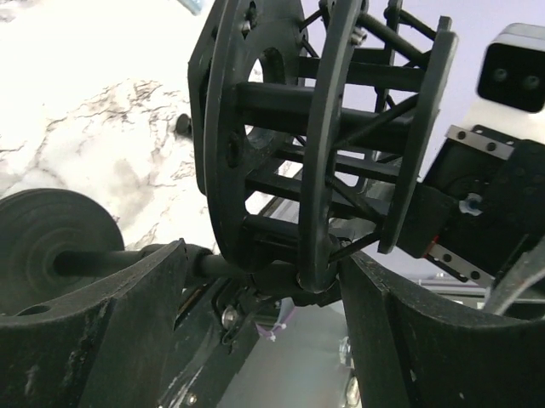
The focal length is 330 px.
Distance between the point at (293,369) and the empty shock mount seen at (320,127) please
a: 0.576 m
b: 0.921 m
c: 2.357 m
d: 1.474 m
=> a
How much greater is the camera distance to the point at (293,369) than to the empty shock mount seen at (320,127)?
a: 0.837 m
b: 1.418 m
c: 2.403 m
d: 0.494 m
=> d
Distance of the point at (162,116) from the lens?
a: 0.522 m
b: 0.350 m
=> b
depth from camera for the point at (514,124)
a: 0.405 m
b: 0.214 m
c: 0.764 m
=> b
